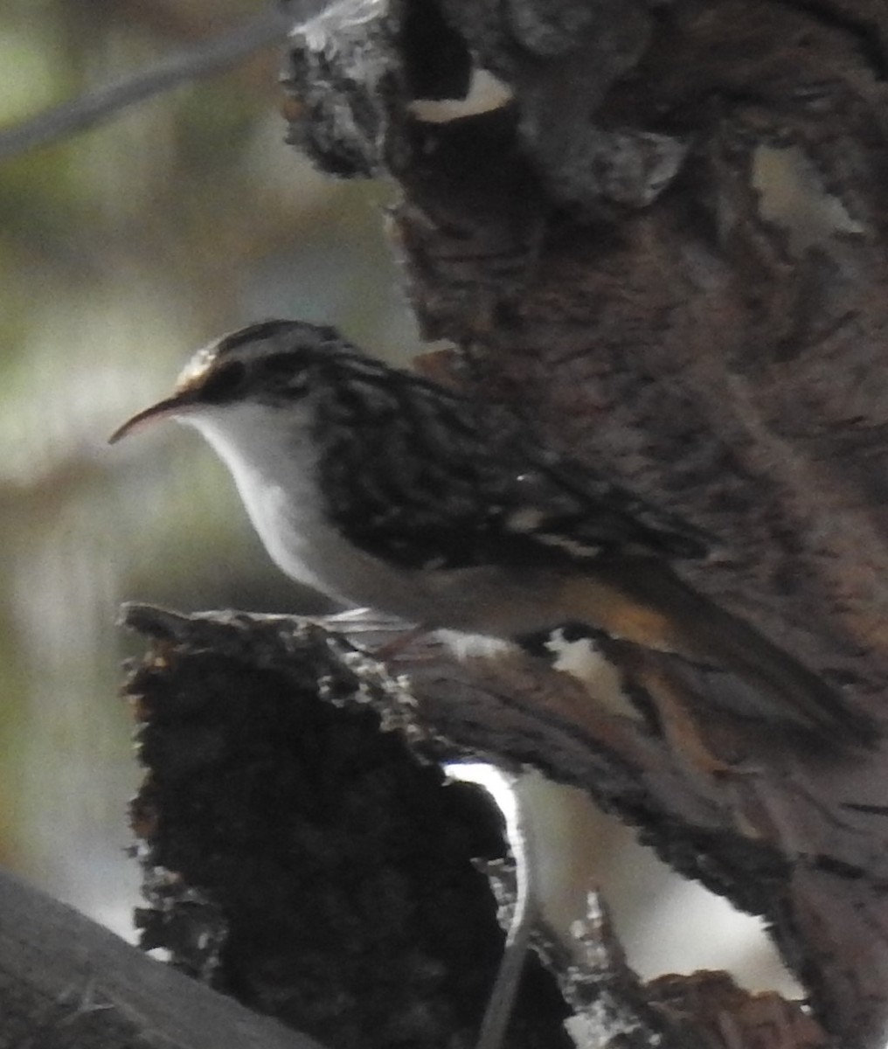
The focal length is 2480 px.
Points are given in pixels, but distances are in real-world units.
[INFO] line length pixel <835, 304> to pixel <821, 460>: 2.2 cm.
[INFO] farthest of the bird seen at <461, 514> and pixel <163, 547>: Pixel <163, 547>.
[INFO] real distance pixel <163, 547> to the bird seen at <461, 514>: 10.3 cm.
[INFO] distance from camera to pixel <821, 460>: 35.1 cm.
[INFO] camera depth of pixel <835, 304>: 35.1 cm.
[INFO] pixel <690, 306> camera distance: 34.9 cm.
